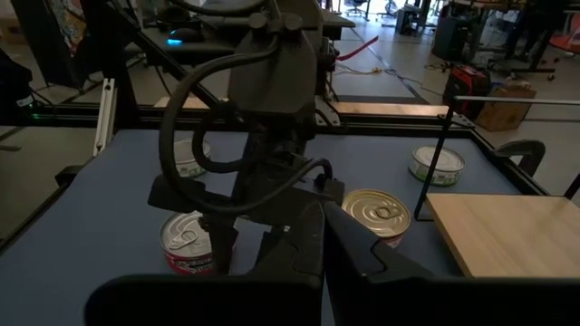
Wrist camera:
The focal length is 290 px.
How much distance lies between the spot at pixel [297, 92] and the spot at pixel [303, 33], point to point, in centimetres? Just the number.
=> 4.2
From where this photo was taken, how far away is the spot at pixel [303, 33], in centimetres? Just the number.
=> 19.8
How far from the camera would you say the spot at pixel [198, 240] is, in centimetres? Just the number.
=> 33.7
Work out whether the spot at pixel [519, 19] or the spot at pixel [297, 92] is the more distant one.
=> spot at pixel [519, 19]
